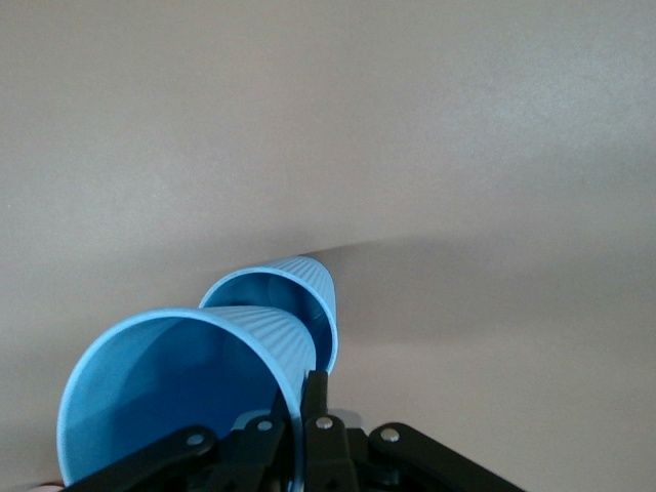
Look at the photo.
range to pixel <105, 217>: 32.9cm
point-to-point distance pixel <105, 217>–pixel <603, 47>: 39.5cm
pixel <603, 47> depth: 26.7cm
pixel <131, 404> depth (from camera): 15.9cm
